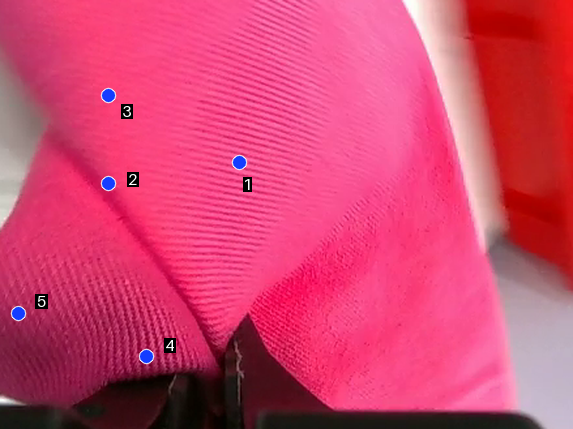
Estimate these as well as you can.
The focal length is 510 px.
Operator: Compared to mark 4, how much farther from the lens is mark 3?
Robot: 3.2 cm
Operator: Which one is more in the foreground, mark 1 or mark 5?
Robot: mark 5
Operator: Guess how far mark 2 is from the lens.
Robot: 11.8 cm
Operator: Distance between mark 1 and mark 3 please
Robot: 3.8 cm
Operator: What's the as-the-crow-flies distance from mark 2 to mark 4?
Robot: 4.5 cm
